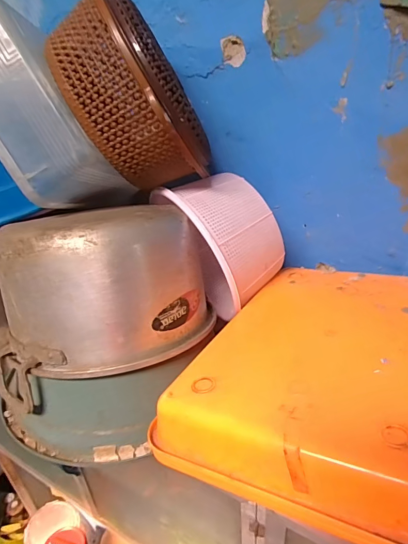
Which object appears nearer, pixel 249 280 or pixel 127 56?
pixel 127 56

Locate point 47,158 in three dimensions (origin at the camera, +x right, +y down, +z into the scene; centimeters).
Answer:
(-15.9, -11.5, 40.3)

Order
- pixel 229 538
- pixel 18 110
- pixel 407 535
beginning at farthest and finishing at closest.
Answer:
pixel 229 538 → pixel 18 110 → pixel 407 535

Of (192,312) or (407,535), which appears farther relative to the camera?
(192,312)

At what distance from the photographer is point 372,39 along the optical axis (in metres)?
0.414

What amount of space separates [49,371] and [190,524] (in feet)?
0.987

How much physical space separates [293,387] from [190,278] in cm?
17.3

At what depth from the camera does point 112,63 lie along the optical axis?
1.231 ft

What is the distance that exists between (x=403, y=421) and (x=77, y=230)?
32.2 cm

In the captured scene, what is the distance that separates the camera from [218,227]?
45.1 cm

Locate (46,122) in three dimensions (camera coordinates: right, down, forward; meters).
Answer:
(-0.157, -0.149, 0.397)

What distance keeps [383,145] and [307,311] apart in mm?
221

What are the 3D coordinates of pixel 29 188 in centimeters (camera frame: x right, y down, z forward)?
(-17.7, -8.4, 40.2)

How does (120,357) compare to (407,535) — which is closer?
(407,535)

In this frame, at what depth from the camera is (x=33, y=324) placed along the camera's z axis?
1.304 ft

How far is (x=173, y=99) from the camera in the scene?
39.0 centimetres

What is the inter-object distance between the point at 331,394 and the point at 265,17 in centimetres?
43.5

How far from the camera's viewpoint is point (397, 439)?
10.06 inches

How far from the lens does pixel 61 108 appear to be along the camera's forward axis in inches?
15.78

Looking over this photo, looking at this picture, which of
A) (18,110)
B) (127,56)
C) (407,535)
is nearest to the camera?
(407,535)

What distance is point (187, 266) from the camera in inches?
17.10

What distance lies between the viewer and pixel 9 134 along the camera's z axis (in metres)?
0.400

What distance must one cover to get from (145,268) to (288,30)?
33.0 centimetres
